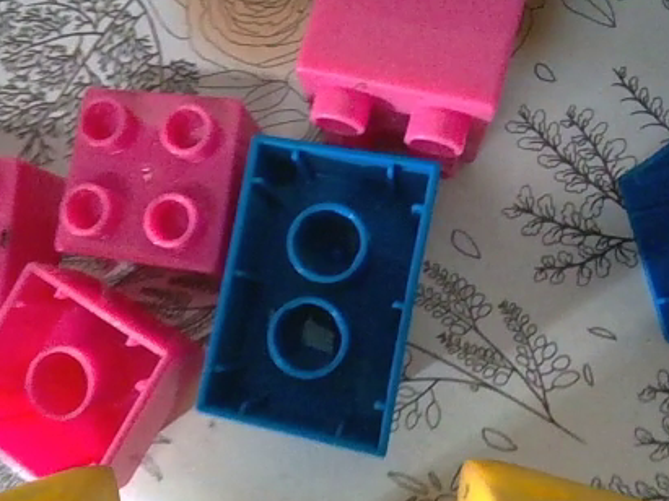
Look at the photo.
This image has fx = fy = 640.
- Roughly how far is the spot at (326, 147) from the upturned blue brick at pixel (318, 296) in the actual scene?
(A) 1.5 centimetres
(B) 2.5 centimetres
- (B)
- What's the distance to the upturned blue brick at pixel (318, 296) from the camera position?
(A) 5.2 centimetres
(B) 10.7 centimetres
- (B)
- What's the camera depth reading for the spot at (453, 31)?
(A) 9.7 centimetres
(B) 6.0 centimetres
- (A)
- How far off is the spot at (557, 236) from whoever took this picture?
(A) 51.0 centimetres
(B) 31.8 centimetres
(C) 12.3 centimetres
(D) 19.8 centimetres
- (C)
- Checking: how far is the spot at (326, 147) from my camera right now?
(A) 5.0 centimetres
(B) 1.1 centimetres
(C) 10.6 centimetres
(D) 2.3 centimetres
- (C)
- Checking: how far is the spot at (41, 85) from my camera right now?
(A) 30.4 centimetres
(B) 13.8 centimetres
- (B)
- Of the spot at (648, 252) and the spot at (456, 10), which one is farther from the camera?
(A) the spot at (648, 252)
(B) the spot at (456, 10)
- (A)
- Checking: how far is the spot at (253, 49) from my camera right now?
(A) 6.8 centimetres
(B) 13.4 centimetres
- (B)
